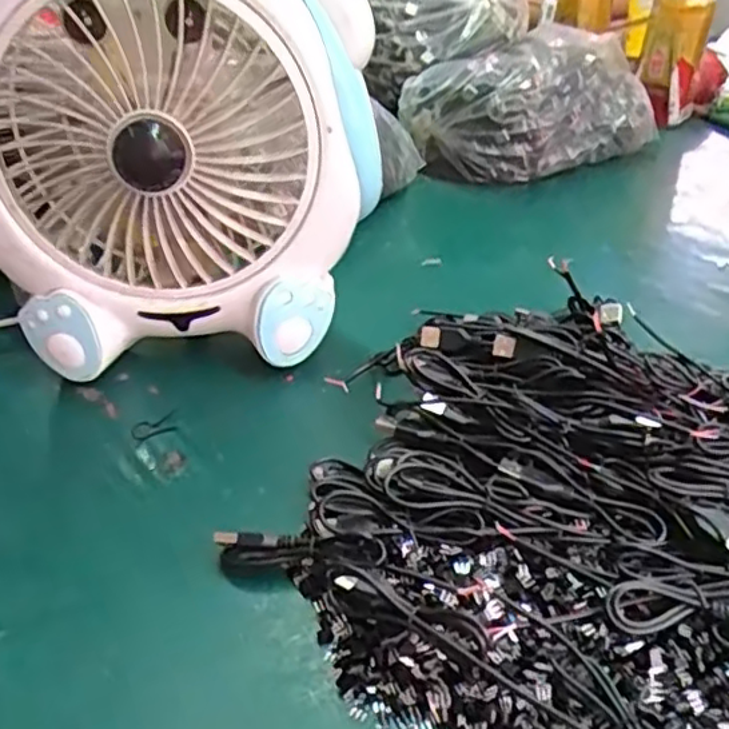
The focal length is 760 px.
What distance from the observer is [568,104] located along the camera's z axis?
725 millimetres

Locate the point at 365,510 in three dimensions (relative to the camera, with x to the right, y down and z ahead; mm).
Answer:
(0, 71, 373)

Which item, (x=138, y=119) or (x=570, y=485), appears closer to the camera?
(x=570, y=485)

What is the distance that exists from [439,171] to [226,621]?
21.25 inches

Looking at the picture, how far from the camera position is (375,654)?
31.2cm

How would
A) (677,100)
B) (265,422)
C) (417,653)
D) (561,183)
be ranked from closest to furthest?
(417,653), (265,422), (561,183), (677,100)

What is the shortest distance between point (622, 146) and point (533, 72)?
5.47 inches

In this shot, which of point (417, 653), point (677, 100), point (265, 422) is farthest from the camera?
point (677, 100)

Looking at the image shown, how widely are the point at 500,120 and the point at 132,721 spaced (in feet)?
1.909

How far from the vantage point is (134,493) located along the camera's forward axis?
41.9 centimetres

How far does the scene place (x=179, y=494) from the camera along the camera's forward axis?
41.0cm

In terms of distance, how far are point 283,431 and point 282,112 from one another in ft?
0.591

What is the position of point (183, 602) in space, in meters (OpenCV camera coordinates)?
(-0.084, 0.110, 0.352)

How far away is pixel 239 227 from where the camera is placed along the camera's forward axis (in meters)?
0.471

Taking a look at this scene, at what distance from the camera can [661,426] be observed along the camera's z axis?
14.90 inches

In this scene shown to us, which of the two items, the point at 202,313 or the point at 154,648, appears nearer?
the point at 154,648

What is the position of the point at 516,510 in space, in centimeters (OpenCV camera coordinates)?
(7.2, 6.9, 36.2)

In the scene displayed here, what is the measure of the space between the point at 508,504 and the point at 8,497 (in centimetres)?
26.9

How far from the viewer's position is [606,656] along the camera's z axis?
0.307m

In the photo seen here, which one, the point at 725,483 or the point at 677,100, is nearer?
the point at 725,483

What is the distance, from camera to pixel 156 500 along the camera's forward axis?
0.411m

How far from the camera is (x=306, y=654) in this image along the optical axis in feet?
1.064

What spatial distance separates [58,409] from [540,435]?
0.988 feet
